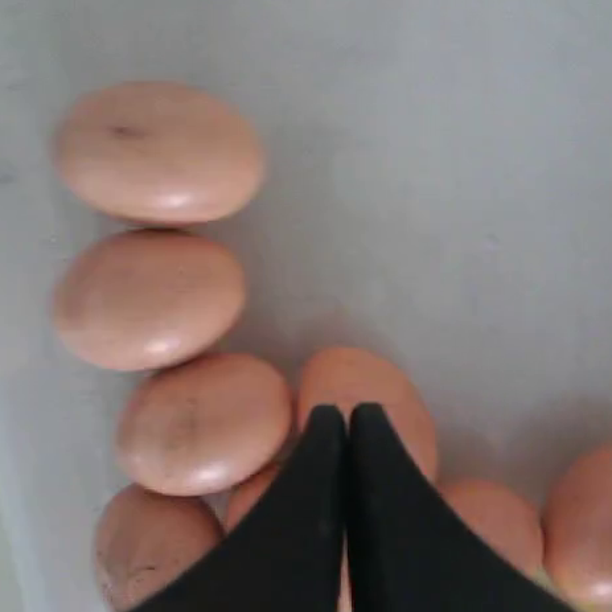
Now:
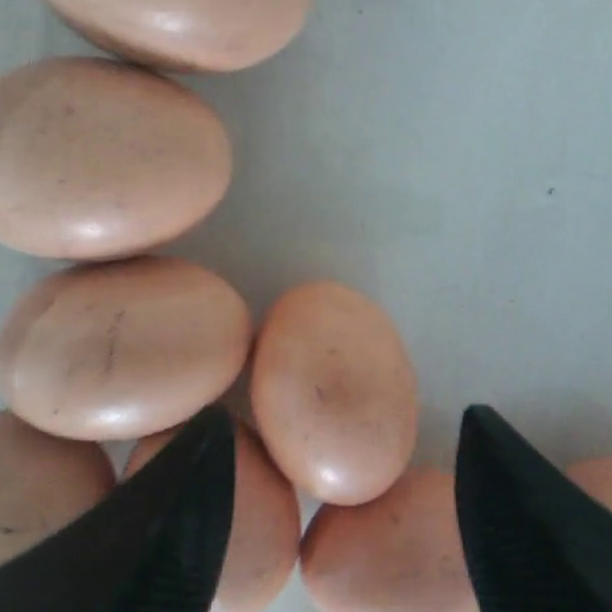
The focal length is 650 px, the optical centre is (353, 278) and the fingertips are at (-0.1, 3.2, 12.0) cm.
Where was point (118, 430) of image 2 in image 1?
[213, 484]
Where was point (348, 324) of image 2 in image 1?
[353, 374]
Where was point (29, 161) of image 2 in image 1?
[108, 310]
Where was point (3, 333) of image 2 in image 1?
[118, 429]
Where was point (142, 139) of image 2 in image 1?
[177, 278]
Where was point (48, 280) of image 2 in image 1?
[139, 386]
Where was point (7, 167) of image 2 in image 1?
[94, 316]
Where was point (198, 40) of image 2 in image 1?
[196, 205]
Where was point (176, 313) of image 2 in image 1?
[231, 392]
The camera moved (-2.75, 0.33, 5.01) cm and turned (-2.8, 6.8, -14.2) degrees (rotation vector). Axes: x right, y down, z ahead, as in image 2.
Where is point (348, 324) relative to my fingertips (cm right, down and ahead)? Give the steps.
Match in image 1: (353, 374)
Lens distortion: small
Without the rotation = (353, 374) rotated by (2.8, -6.8, 14.2) degrees = (257, 330)
Shift in x = 257 - 348 = -91 px
Pixels from centre = 257 - 353 = -96 px
Depth = (focal length · move right - pixels from centre · move ahead) / shift = (650 · (-2.75) - (-96) · 5.01) / (-91) = (-1787.5 - (-480.96)) / (-91) = -1306.54 / (-91) = 14.4 cm
Right of the camera = (x - centre x) · depth / focal length = (348 - 353) · 14.4 / 650 = -0.1 cm
Down from the camera = (y - centre y) · depth / focal length = (324 - 278) · 14.4 / 650 = 1.0 cm
From the fingertips = (right, down, depth) - fingertips = (-0.1, 1.0, 14.4) - (-0.1, 3.2, 12.0) = (0.0, -2.2, 2.4) cm
Would the fingertips close on that exact spot? no
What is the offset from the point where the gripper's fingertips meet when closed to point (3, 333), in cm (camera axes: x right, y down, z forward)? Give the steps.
Match in image 1: (118, 429)
Lens distortion: small
Without the rotation = (118, 429) rotated by (2.8, -6.8, 14.2) degrees = (1, 329)
Shift in y = 329 - 333 = -4 px, too small to triangulate
Depth by eye ≈ 14.2 cm
Right of the camera = (x - centre x) · depth / focal length = (3 - 353) · 14.2 / 650 = -7.6 cm
Down from the camera = (y - centre y) · depth / focal length = (333 - 278) · 14.2 / 650 = 1.2 cm
From the fingertips = (right, down, depth) - fingertips = (-7.6, 1.2, 14.2) - (-0.1, 3.2, 12.0) = (-7.5, -2.0, 2.2) cm
Would the fingertips close on that exact spot? no
